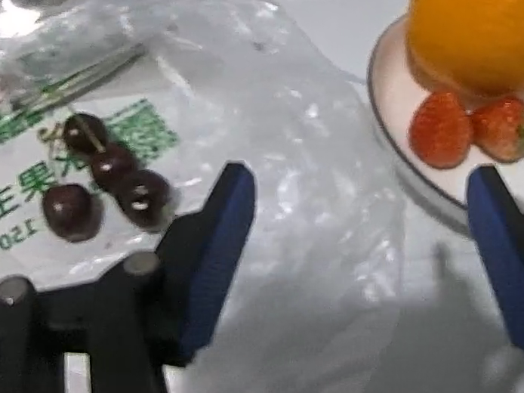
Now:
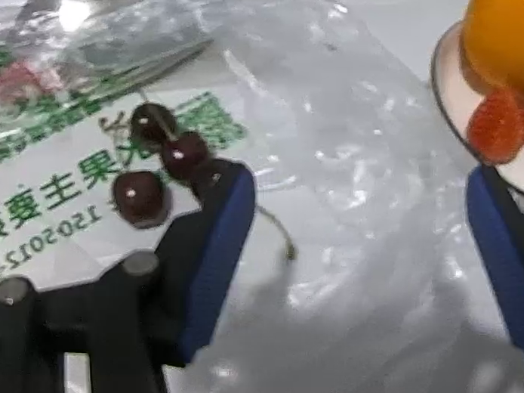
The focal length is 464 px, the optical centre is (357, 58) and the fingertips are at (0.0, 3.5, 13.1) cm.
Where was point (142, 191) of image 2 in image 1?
[70, 205]
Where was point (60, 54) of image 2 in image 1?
out of view
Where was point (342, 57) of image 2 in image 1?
[271, 59]
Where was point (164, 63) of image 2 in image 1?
[102, 71]
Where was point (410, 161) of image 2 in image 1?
[336, 170]
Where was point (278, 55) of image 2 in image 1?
[208, 59]
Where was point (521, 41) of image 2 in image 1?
[463, 34]
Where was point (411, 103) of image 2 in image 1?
[339, 107]
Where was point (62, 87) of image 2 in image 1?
[2, 99]
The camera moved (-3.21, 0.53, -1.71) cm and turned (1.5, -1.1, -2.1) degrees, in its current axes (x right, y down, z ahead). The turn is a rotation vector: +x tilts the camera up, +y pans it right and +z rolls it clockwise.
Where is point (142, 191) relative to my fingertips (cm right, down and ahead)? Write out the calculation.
Match in image 1: (70, 205)
Lens distortion: too large to triangulate
Estimated depth ≈ 19.7 cm
Right of the camera ≈ -10.2 cm
Down from the camera ≈ 6.3 cm
From the fingertips = (right, down, depth) − fingertips = (-10.2, 6.3, 19.7) − (0.0, 3.5, 13.1) = (-10.2, 2.8, 6.6) cm
Between the fingers? no
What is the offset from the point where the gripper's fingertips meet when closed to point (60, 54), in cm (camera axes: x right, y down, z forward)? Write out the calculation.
Match in image 1: out of view, so can't triangulate
Estimated depth ≈ 23.4 cm
Right of the camera ≈ -17.6 cm
Down from the camera ≈ -0.3 cm
From the fingertips = (right, down, depth) − fingertips = (-17.6, -0.3, 23.4) − (0.0, 3.5, 13.1) = (-17.6, -3.8, 10.3) cm
Between the fingers? no
